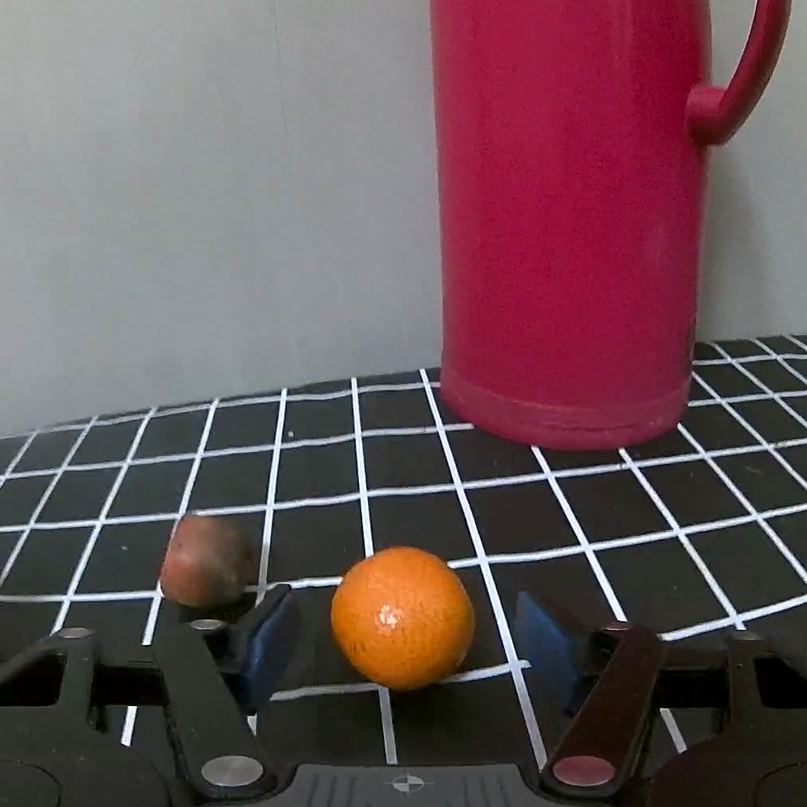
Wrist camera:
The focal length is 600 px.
<question>Where would you grab the tall pink flask, its right or left side, to pull it in toward the middle of the image?</question>
<answer>left</answer>
<question>Should a planner that only sees the right half of the picture be able to grasp the tall pink flask?</question>
<answer>yes</answer>
<question>For someone opposite the camera, to bring the brown nut seen at <206, 571> closer to the orange seen at <401, 615>, should I say move it to your left or right?</question>
<answer>left</answer>
<question>If this photo were rotated 180 degrees, would the brown nut seen at <206, 571> end up to the left or right of the orange seen at <401, 615>?</question>
<answer>right</answer>
<question>If you spun the picture half a turn, which of the brown nut seen at <206, 571> or the tall pink flask would sit lower in the frame?</question>
<answer>the tall pink flask</answer>
<question>If the photo were a map with north at the top, would the tall pink flask be north of the orange seen at <401, 615>?</question>
<answer>yes</answer>
